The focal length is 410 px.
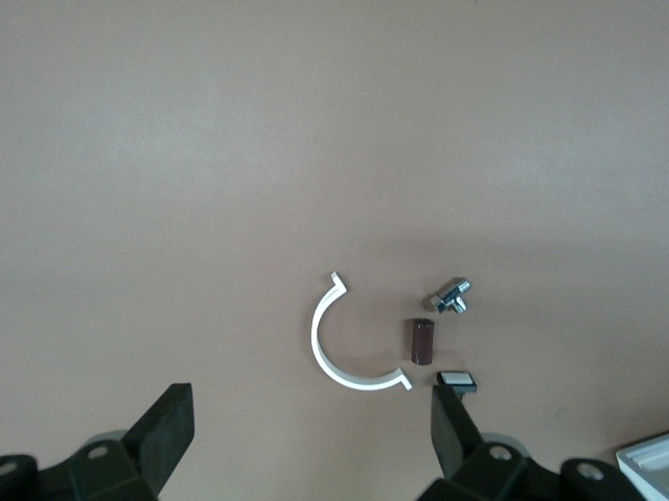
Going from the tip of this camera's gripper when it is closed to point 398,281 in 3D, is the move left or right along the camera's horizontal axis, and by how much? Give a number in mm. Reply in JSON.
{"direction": "right", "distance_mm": 97}

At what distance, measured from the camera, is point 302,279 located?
574mm

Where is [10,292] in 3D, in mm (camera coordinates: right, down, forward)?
(-458, 53, 563)

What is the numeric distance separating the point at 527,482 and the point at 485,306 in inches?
20.42

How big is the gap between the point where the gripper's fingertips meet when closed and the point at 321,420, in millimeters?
483

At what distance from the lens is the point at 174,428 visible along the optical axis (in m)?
0.134

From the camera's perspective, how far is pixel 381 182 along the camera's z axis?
1.822ft

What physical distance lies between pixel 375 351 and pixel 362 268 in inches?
4.94

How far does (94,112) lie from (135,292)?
0.247 metres

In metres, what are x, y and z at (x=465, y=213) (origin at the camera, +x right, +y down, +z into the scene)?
(0.179, -0.058, 0.566)

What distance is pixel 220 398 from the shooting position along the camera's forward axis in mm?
598

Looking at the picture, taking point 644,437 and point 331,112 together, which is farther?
point 644,437

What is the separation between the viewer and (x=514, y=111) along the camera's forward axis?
0.545 m

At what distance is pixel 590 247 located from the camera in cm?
57.9

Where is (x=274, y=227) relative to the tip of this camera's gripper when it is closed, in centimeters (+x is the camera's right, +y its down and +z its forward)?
(-7.7, -10.1, 39.6)

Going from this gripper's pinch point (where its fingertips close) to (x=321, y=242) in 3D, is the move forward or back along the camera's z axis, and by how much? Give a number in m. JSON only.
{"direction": "forward", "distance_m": 0.402}

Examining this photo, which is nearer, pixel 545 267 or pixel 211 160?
pixel 211 160

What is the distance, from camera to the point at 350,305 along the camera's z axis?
0.582m

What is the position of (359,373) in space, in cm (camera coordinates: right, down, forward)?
(3.1, 17.5, 59.9)

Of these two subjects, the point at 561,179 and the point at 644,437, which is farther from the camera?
the point at 644,437

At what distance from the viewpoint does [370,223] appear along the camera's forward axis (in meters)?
0.564

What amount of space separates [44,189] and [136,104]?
0.562 ft

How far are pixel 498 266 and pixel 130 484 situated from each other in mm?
565

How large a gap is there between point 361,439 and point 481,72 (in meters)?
0.555

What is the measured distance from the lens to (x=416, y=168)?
0.554m

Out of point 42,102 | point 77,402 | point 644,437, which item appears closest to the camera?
point 42,102

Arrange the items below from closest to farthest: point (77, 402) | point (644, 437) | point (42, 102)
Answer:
point (42, 102) < point (77, 402) < point (644, 437)
